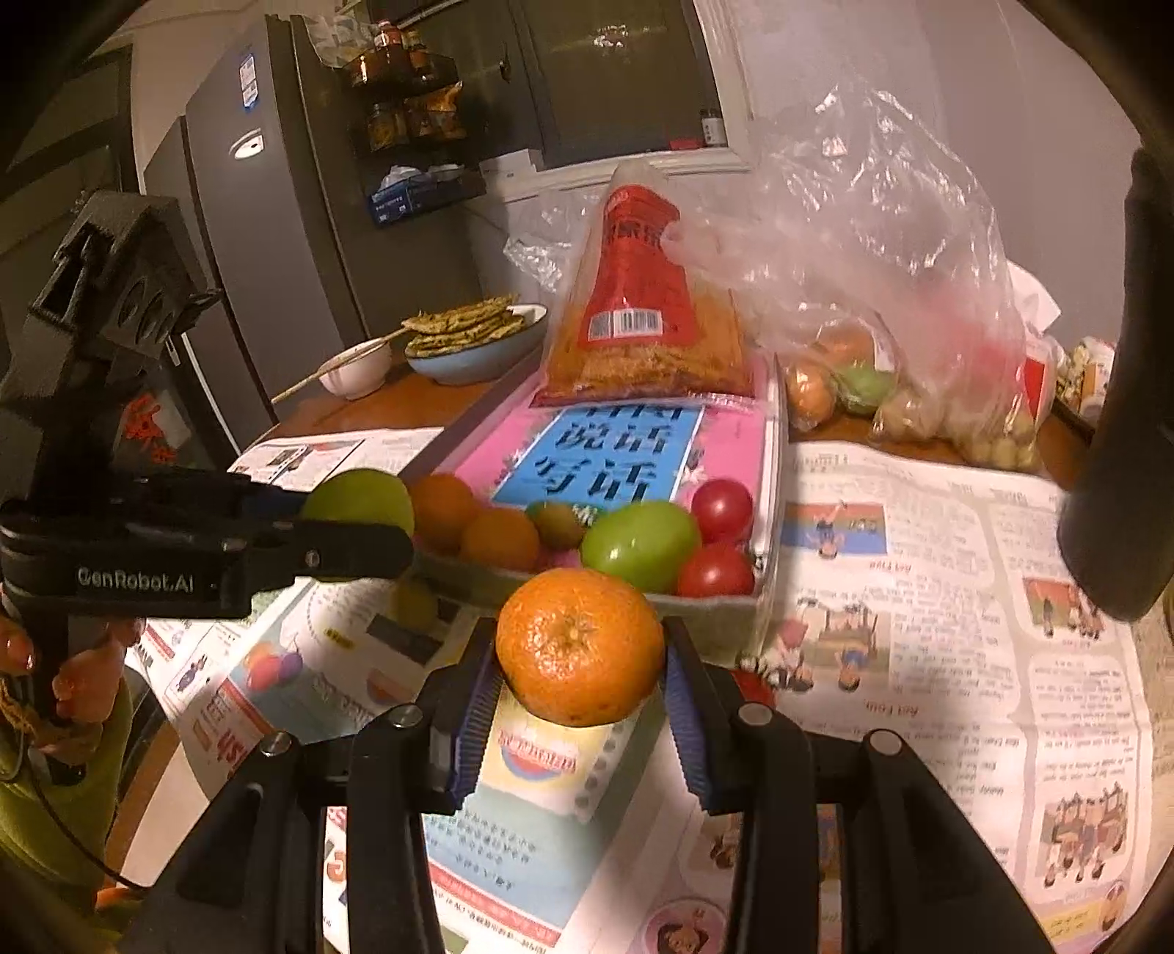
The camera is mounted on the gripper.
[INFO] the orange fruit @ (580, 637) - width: 4.0 cm
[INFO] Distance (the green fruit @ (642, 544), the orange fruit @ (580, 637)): 8.5 cm
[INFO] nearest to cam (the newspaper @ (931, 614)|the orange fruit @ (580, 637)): the orange fruit
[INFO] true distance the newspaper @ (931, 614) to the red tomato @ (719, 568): 11.7 cm
